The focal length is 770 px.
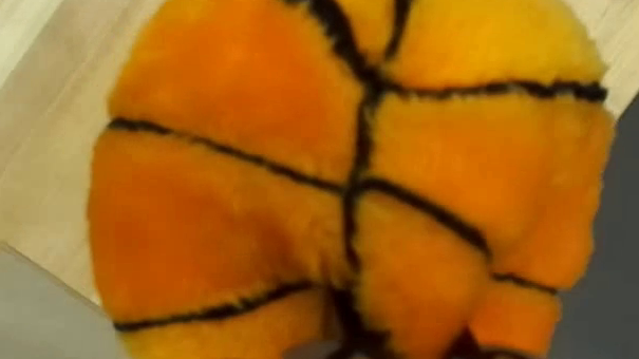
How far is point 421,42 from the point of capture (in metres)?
0.141

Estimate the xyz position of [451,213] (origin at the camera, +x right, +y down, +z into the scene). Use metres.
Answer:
(0.023, 0.006, 0.139)

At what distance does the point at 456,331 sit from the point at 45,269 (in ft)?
1.054

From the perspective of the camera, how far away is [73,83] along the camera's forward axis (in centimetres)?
40.3

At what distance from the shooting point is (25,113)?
39.8 centimetres

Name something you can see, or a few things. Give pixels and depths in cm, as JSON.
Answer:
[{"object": "orange plush ball", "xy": [442, 152], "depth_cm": 13.9}]

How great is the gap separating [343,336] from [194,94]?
0.055 m

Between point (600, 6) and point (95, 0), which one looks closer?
point (95, 0)

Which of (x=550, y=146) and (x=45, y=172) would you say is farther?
(x=45, y=172)

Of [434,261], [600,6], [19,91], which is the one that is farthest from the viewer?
[600,6]

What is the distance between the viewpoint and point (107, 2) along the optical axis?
1.325ft

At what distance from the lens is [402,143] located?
139mm

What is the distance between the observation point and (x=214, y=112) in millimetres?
150

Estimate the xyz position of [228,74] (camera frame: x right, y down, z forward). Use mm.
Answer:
(-18, -20, 149)

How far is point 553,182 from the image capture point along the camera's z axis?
148 mm

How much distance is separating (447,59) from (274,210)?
0.134 ft

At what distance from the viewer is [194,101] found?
15.2 cm

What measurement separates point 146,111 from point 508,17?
0.071 metres
